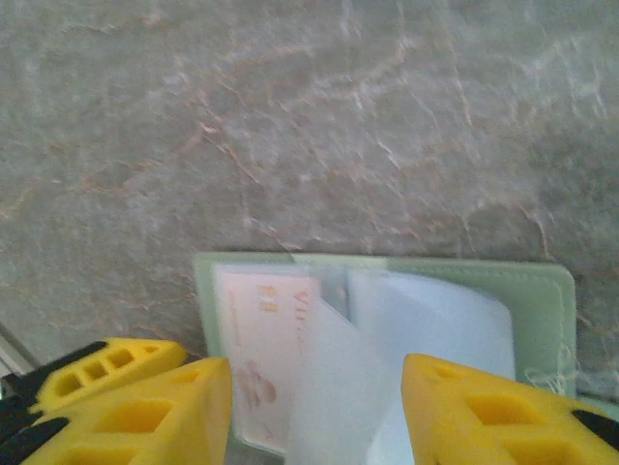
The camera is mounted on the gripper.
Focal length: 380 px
Depth reading at point (x=604, y=183)? Use cm. Number only. 10.5
Find the real distance, not the image one, between point (x=411, y=184) and point (x=384, y=309). Use cm. Number only. 5.0
Kindly provide the distance between point (x=364, y=332) and point (x=28, y=299). Use cm. Number only. 34.0
Need to know if point (x=395, y=321) is further from the camera than point (x=28, y=299). No
Work out which of point (x=11, y=184) and point (x=364, y=332) is closer to the camera. point (x=364, y=332)
What is the distance between the camera and point (x=411, y=184)? Use cm. Number only. 13.5
Tell me how far into the scene point (x=384, y=309) sits, measured from the camera. Use cm. Number only. 14.9
